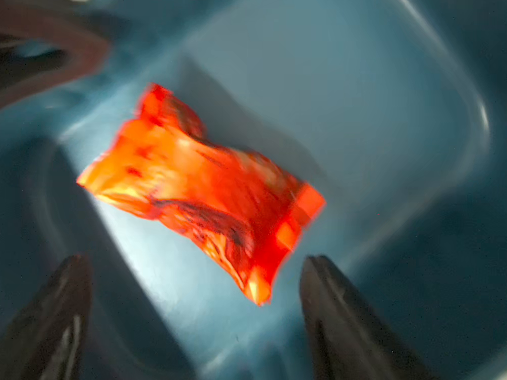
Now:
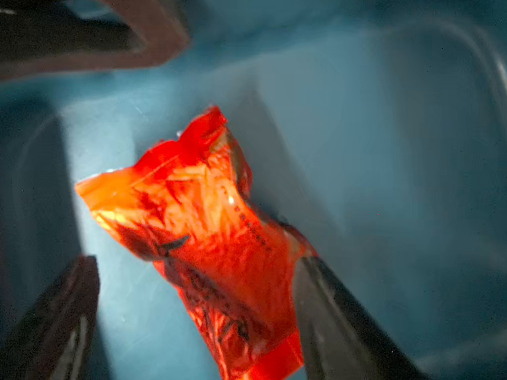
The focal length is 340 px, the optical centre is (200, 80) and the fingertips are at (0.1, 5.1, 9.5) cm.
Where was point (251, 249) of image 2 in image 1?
[212, 172]
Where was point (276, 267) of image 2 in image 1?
[235, 179]
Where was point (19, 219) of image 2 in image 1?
[56, 230]
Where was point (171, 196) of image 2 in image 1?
[145, 158]
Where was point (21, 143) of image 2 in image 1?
[38, 174]
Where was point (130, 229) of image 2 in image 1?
[126, 194]
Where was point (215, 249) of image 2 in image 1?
[189, 184]
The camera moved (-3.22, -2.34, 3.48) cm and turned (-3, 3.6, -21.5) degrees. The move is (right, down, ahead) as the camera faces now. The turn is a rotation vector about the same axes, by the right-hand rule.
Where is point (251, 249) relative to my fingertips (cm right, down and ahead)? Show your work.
Match in image 1: (212, 172)
Lens distortion: small
With the camera's turn undone = (212, 172) rotated by (3, -3.6, 21.5) degrees = (160, 148)
Shift in y = 148 - 249 = -101 px
Pixels from centre = 148 - 80 = 68 px
Depth = (focal length · move down - pixels from centre · move ahead) / shift = (340 · (-2.34) - 68 · 3.48) / (-101) = (-795.6 - 236.64) / (-101) = -1032.24 / (-101) = 10.2 cm
Right of the camera ≈ 1.5 cm
Down from the camera ≈ 4.7 cm
From the fingertips = (right, down, depth) - fingertips = (1.5, 4.7, 10.2) - (0.1, 5.1, 9.5) = (1.4, -0.4, 0.7) cm
Would the fingertips close on that exact spot? maybe
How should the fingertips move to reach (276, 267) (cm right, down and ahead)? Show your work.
Match in image 1: (235, 179)
Lens distortion: small
With the camera's turn undone = (235, 179) rotated by (3, -3.6, 21.5) degrees = (179, 162)
Shift in y = 162 - 267 = -105 px
Pixels from centre = 162 - 80 = 82 px
Depth = (focal length · move down - pixels from centre · move ahead) / shift = (340 · (-2.34) - 82 · 3.48) / (-105) = (-795.6 - 285.36) / (-105) = -1080.96 / (-105) = 10.3 cm
Right of the camera ≈ 2.3 cm
Down from the camera ≈ 5.3 cm
From the fingertips = (right, down, depth) - fingertips = (2.3, 5.3, 10.3) - (0.1, 5.1, 9.5) = (2.2, 0.2, 0.8) cm
Would the fingertips close on that exact spot? maybe
